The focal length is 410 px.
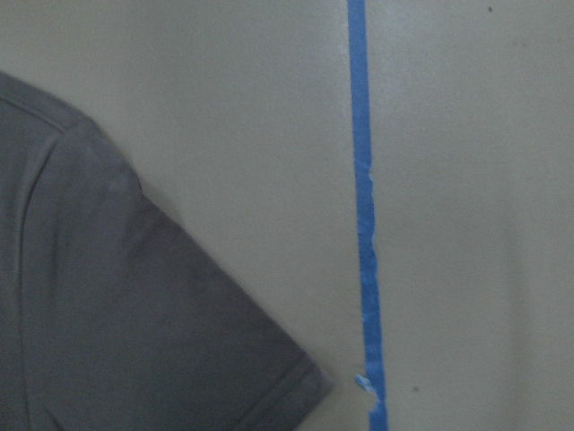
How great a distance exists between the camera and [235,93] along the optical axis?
248 millimetres

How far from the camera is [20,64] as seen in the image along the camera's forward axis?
0.26m

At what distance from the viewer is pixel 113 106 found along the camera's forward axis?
0.25m

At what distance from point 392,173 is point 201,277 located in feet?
0.41

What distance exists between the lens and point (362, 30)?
244 millimetres

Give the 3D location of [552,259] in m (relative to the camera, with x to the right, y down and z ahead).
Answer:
(0.143, 0.025, 0.223)

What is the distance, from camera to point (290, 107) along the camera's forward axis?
9.61 inches

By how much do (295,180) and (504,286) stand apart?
0.13 m

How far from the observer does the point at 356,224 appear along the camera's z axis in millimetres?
235

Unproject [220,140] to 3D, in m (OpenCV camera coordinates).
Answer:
(-0.040, -0.044, 0.246)

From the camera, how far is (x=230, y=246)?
0.788 ft

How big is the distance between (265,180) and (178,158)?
0.180 ft

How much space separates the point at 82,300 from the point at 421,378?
195 millimetres

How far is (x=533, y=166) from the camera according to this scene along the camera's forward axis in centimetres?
22.8

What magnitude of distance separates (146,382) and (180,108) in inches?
6.37

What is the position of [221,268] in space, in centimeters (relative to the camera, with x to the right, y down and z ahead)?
(-3.9, 3.1, 23.9)

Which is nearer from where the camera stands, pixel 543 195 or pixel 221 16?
pixel 543 195

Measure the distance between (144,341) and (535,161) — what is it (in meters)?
0.24

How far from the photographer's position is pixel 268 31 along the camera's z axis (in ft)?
0.82

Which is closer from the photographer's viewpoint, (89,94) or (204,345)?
(204,345)
